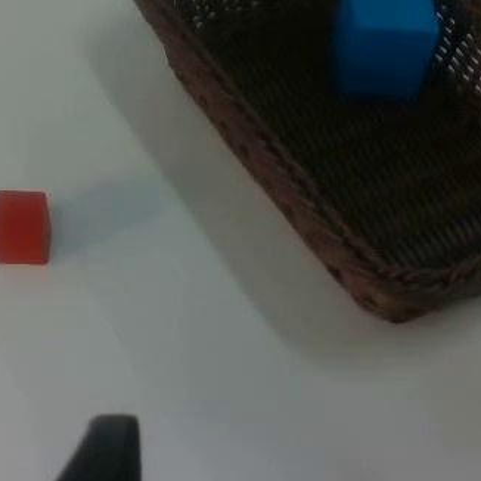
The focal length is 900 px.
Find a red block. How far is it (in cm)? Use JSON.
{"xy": [19, 226], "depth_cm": 47.1}
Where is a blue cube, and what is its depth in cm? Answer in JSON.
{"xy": [387, 22], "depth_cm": 52.1}
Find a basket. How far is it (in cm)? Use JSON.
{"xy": [430, 202], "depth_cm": 50.6}
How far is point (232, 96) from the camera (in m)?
0.475
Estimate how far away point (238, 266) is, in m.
0.492
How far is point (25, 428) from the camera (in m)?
0.431
